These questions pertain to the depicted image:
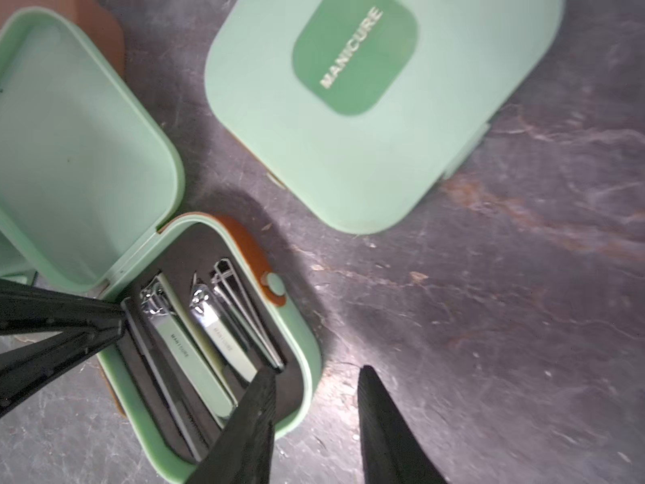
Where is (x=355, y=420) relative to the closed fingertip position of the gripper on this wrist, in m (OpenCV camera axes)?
(0.017, 0.032, 0.037)

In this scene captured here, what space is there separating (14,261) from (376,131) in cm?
23.3

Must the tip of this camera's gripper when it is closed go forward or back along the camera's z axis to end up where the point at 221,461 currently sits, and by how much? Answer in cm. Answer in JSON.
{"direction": "back", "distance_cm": 3.7}

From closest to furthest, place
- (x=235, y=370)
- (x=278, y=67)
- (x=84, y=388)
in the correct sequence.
(x=278, y=67), (x=235, y=370), (x=84, y=388)

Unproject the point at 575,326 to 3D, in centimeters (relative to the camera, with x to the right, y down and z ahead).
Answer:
(10.0, 3.1, 11.0)

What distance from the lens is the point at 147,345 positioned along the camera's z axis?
15.0 centimetres

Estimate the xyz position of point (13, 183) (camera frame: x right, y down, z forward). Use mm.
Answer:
(-174, -31, 149)

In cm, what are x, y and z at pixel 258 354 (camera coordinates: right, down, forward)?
(-3.3, 5.3, 13.8)

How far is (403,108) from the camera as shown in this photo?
9.8cm

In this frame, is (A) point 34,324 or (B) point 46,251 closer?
(A) point 34,324

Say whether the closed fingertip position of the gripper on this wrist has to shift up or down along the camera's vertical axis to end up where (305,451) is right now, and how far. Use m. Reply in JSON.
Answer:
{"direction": "down", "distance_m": 0.051}

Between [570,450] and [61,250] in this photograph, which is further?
[61,250]

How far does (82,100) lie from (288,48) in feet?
0.365

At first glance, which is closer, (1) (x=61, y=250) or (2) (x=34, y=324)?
(2) (x=34, y=324)

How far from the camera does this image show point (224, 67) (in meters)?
0.114

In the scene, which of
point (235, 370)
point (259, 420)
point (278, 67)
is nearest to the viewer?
point (259, 420)

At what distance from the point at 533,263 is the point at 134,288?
198 mm

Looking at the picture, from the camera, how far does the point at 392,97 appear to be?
3.87 inches

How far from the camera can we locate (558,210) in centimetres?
11.0

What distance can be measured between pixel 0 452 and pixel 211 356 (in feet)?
0.714

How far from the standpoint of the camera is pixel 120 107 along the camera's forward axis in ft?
0.431

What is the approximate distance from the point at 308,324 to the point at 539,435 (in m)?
0.105

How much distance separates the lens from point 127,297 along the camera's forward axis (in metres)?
0.154

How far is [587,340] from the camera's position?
109 mm

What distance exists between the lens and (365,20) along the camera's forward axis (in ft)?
0.324

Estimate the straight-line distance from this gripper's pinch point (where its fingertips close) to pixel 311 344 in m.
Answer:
0.036

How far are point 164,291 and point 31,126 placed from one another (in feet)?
0.351
